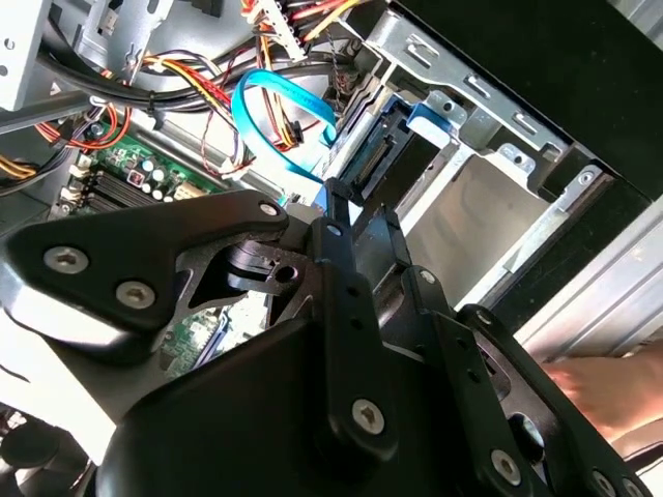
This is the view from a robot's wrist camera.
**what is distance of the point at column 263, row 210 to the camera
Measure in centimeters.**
11.0

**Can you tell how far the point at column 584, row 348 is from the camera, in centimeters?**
39.5

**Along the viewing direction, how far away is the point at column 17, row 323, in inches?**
2.6

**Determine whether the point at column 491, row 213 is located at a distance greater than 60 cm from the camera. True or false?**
False.

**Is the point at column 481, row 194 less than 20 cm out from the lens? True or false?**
False.

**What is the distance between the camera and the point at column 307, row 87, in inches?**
11.4

